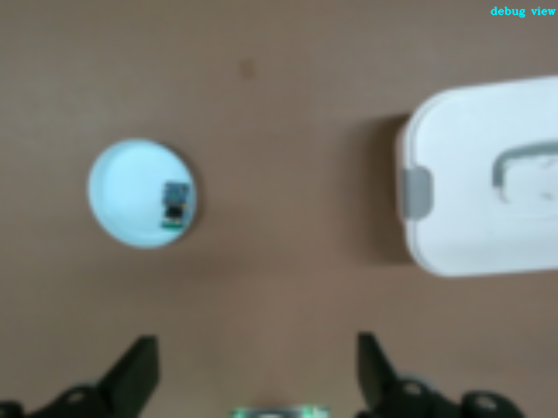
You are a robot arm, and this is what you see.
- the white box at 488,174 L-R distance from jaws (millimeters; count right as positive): +262
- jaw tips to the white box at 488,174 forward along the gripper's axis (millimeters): 254
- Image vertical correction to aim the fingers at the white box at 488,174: up
